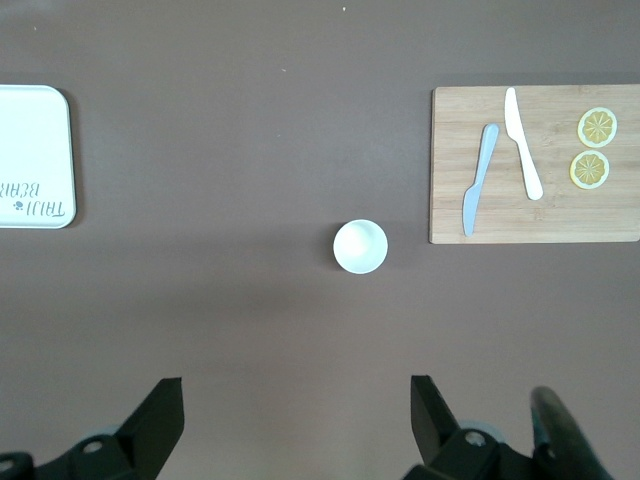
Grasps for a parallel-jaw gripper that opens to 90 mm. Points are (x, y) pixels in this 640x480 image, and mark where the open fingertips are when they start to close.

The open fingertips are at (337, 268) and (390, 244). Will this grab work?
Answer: Yes

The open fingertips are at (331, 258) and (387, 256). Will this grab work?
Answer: Yes

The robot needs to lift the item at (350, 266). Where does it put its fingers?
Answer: [[333, 257], [384, 229]]

